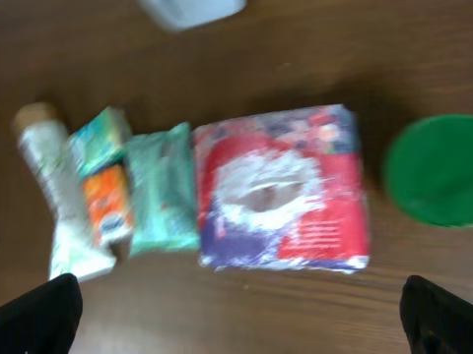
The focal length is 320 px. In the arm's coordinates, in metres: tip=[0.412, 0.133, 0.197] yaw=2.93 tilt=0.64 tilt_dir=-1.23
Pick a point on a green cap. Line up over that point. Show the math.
Green cap: at (453, 170)
Spot straight below the gripper: (311, 244)
Error right in the picture ≈ 0.084 m
Error up in the picture ≈ 0.047 m
Picture right, in the arm's axes = (cos(yaw), sin(yaw)) = (cos(2.93), sin(2.93)) = (-0.978, 0.210)
Picture up, in the arm's axes = (-sin(yaw), cos(yaw)) = (-0.210, -0.978)
Move = error right × picture right + error up × picture up = 0.084 × (-0.978, 0.210) + 0.047 × (-0.210, -0.978) = (-0.092, -0.028) m
Goal = tip + move = (0.412, 0.133) + (-0.092, -0.028) = (0.320, 0.105) m
Length of the move = √((-0.092)² + (-0.028)²) = 0.096 m
Already lined up (within 0.02 m)? 0.096 ≥ 0.02, so no
